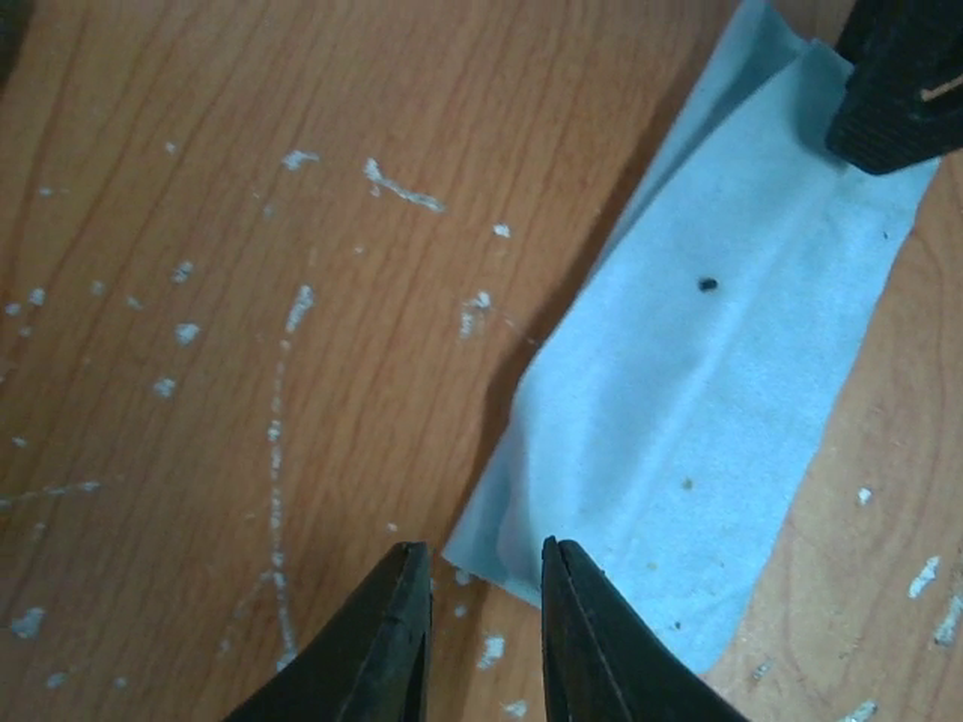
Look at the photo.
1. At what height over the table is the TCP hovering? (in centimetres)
2.4 centimetres
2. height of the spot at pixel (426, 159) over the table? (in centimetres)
0.0 centimetres
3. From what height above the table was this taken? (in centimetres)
12.4 centimetres
